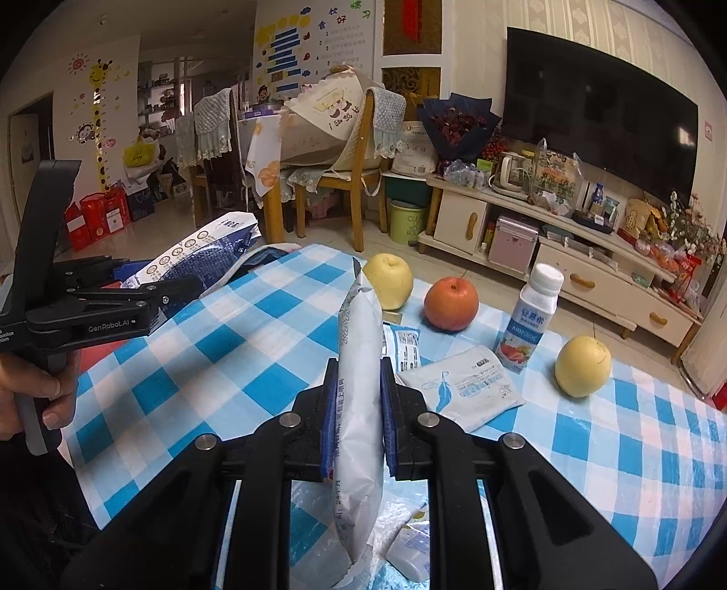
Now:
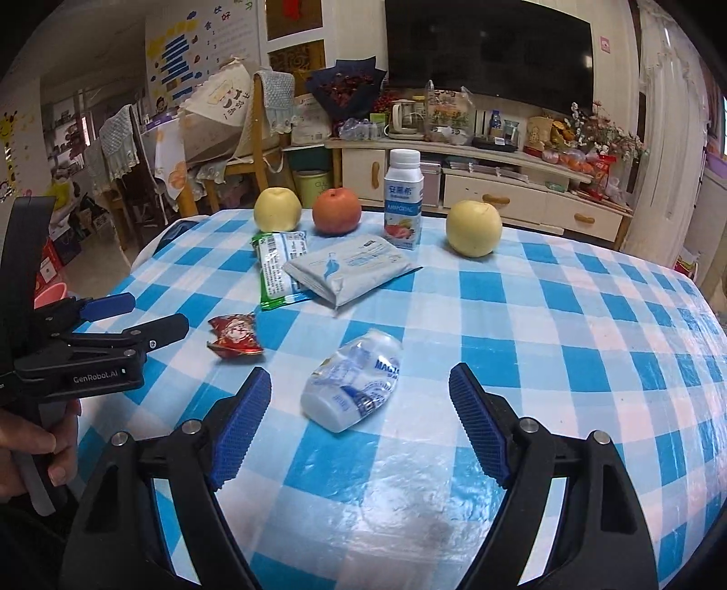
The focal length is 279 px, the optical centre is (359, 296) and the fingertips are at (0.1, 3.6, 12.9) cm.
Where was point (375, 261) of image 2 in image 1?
[486, 392]
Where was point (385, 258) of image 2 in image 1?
[495, 390]
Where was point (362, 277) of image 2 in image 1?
[472, 418]
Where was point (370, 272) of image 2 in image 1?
[481, 412]
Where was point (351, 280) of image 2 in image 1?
[461, 420]
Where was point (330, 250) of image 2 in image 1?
[443, 367]
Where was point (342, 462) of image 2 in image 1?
out of view
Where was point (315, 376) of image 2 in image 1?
[407, 530]
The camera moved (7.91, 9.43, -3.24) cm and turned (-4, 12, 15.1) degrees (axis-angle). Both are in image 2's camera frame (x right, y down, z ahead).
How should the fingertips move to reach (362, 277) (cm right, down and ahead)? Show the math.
In image 1: (472, 418)
Lens distortion: too large to triangulate
Depth by eye ≈ 29.3 cm
Right of the camera = (x − centre x) × depth / focal length = (362 − 359) × 29.3 / 279 = 0.3 cm
Down from the camera = (y − centre y) × depth / focal length = (277 − 296) × 29.3 / 279 = -2.0 cm
Offset = (right, down, depth) − fingertips = (0.3, -2.0, 29.3) − (0.1, 3.6, 12.9) = (0.2, -5.6, 16.4) cm
Between the fingers? no
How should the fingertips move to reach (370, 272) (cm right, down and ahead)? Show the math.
In image 1: (481, 412)
Lens distortion: too large to triangulate
Depth by eye ≈ 30.1 cm
Right of the camera = (x − centre x) × depth / focal length = (370 − 359) × 30.1 / 279 = 1.2 cm
Down from the camera = (y − centre y) × depth / focal length = (272 − 296) × 30.1 / 279 = -2.6 cm
Offset = (right, down, depth) − fingertips = (1.2, -2.6, 30.1) − (0.1, 3.6, 12.9) = (1.1, -6.2, 17.2) cm
Between the fingers? no
